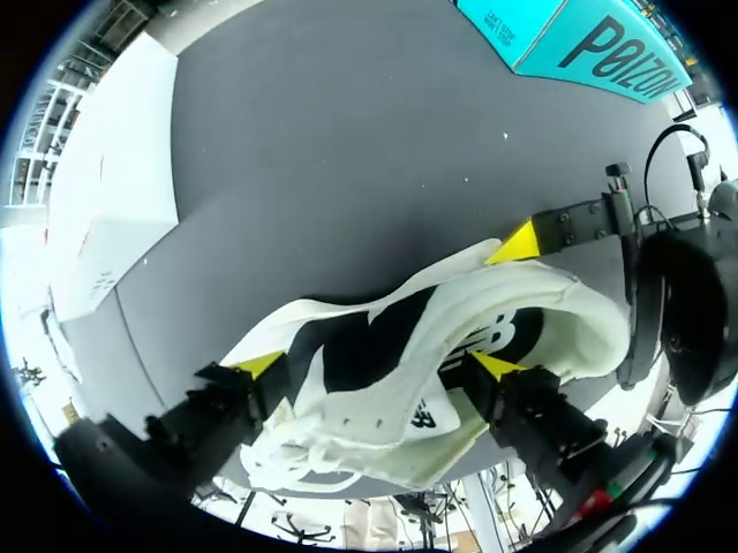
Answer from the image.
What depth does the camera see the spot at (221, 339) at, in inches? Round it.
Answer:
That's 8 in.
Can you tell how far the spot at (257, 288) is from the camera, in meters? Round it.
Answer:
Approximately 0.18 m.
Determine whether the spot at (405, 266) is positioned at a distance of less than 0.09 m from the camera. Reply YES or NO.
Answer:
NO
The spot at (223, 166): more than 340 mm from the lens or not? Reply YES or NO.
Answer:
NO
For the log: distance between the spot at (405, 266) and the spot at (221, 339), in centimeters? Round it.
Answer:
The distance is about 18 cm.
